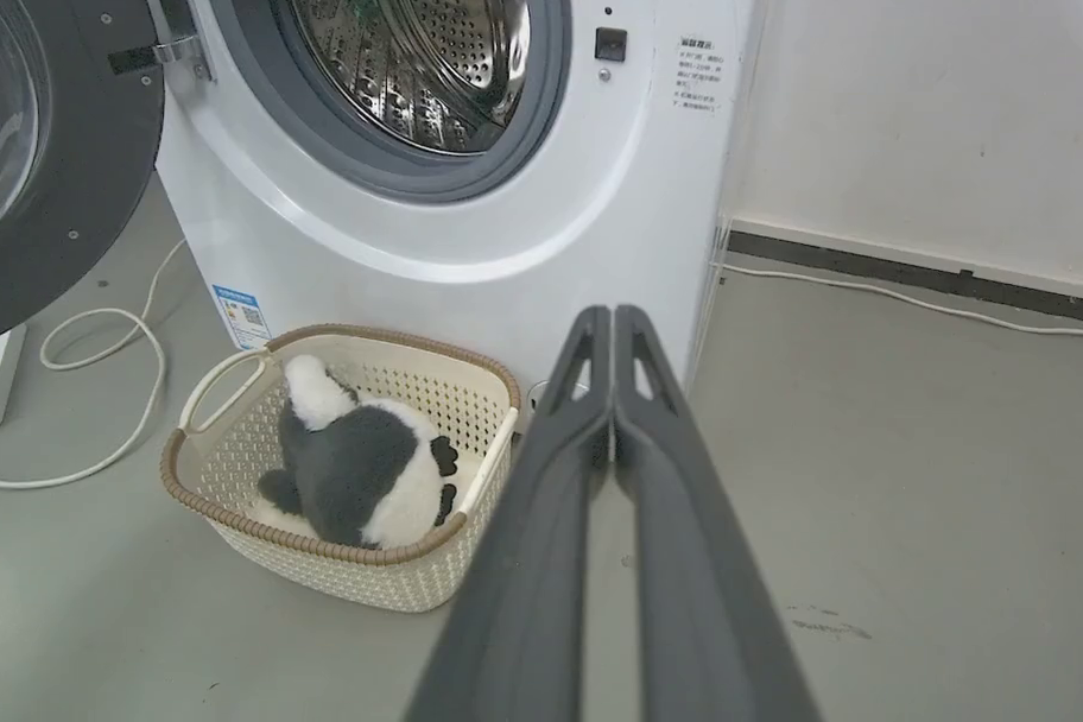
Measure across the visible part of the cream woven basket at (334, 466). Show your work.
Physical size ≈ 25.0 cm
Endpoints: (293, 580), (383, 332)
Size in pixels = √((383 − 293)² + (580 − 332)²) = 264 px
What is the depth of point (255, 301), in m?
0.702
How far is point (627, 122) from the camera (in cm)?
44.2
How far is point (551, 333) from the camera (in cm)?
56.8
